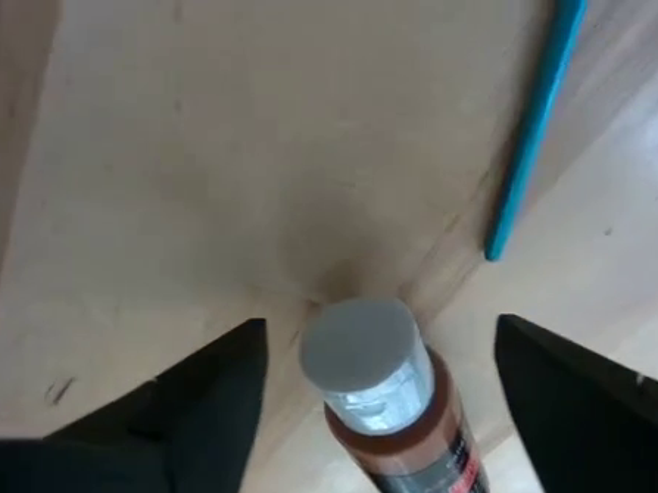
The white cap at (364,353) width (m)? 0.024
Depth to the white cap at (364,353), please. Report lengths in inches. 4.0
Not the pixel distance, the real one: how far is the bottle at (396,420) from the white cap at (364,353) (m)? 0.019
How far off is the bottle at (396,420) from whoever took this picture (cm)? 10.8
